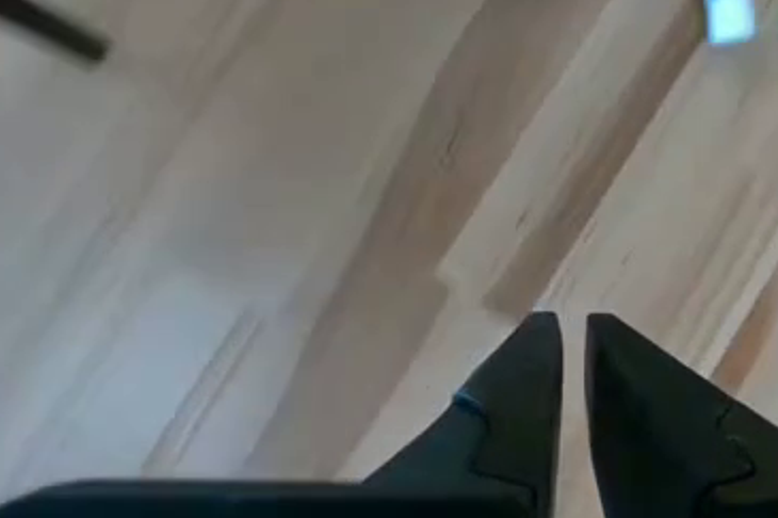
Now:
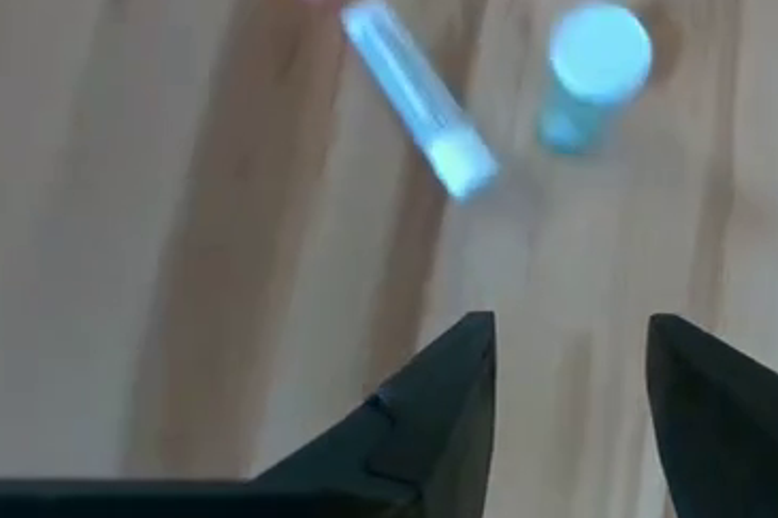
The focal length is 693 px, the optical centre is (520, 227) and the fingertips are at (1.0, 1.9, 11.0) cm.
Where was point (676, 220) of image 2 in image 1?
out of view
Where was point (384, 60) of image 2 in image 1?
out of view
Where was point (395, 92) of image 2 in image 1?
out of view
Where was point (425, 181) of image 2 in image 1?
[695, 21]
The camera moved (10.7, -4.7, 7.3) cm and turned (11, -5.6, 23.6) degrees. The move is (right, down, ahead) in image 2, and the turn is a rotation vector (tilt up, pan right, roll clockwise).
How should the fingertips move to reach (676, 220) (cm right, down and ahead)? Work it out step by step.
Same point in image 1: out of view, so can't triangulate
Depth by eye ≈ 24.1 cm
Right of the camera = (x − centre x) × depth / focal length = (676 − 520) × 24.1 / 693 = 5.4 cm
Down from the camera = (y − centre y) × depth / focal length = (220 − 227) × 24.1 / 693 = -0.2 cm
Offset = (right, down, depth) − fingertips = (5.4, -0.2, 24.1) − (1.0, 1.9, 11.0) = (4.4, -2.1, 13.1) cm
Is that point where the fingertips would close? no
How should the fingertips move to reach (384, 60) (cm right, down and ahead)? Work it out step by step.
Same point in image 1: out of view, so can't triangulate
Depth by eye ≈ 23.3 cm
Right of the camera = (x − centre x) × depth / focal length = (384 − 520) × 23.3 / 693 = -4.6 cm
Down from the camera = (y − centre y) × depth / focal length = (60 − 227) × 23.3 / 693 = -5.6 cm
Offset = (right, down, depth) − fingertips = (-4.6, -5.6, 23.3) − (1.0, 1.9, 11.0) = (-5.6, -7.5, 12.3) cm
Is that point where the fingertips would close? no
